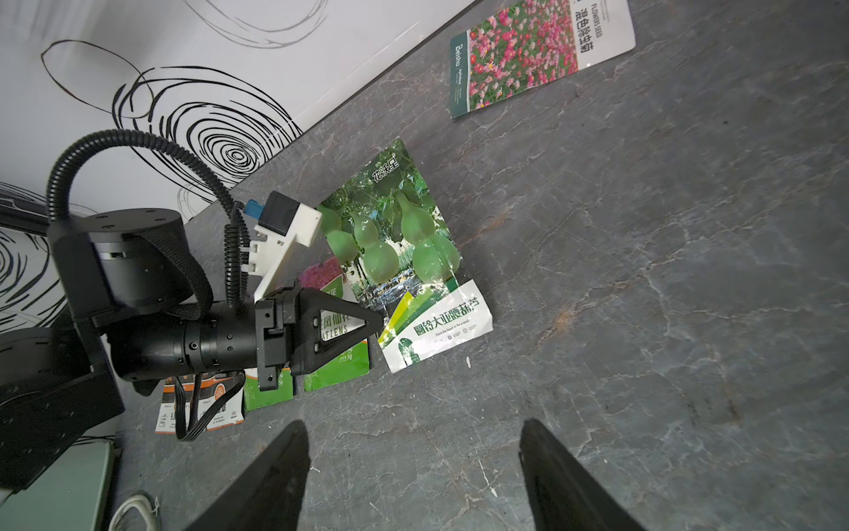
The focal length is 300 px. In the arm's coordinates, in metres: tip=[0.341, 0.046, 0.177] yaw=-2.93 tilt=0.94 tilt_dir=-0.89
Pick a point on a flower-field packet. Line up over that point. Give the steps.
Flower-field packet: pixel (544, 39)
Spot straight below the gripper: (529, 402)
Error right in the picture ≈ 0.053 m
Error up in the picture ≈ 0.321 m
Picture right, in the arm's axes = (cos(yaw), sin(yaw)) = (cos(-2.93), sin(-2.93)) = (-0.978, -0.210)
Picture up, in the arm's axes = (-sin(yaw), cos(yaw)) = (0.210, -0.978)
Move = error right * picture right + error up * picture up = 0.053 * (-0.978, -0.210) + 0.321 * (0.210, -0.978) = (0.016, -0.325) m
New position = tip + move = (0.341, 0.046) + (0.016, -0.325) = (0.357, -0.279) m
Length of the move = sqrt(0.016^2 + (-0.325)^2) = 0.325 m
Already lined up (within 0.02 m)? 0.325 >= 0.02, so no
